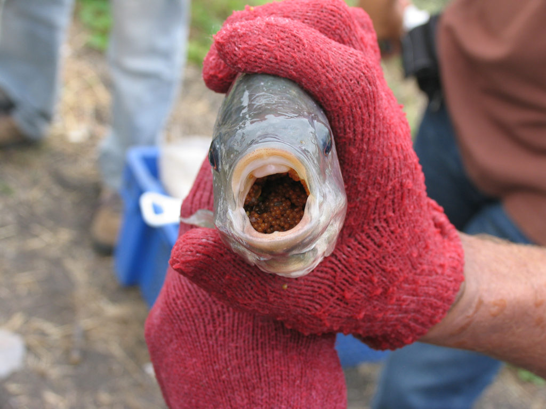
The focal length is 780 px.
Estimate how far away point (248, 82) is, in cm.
70.8
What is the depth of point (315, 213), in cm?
65.2
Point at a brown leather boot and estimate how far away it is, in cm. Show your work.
Position in the image: (106, 222)
Opposite edges: (102, 254), (111, 189)
Span in pixels = sqrt((111 - 102)**2 + (254 - 189)**2) = 66 px
Physical span ~ 11.7 cm
Depth = focal length * physical span / span in pixels = 780 * 11.7 / 66 = 138.3 cm
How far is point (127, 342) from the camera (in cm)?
127.4
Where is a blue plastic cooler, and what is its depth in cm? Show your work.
Position in the image: (158, 247)
Opposite edges: (125, 212), (354, 365)
Span in pixels = sqrt((354 - 125)**2 + (365 - 212)**2) = 275 px
Physical span ~ 43.8 cm
Depth = focal length * physical span / span in pixels = 780 * 43.8 / 275 = 124.2 cm
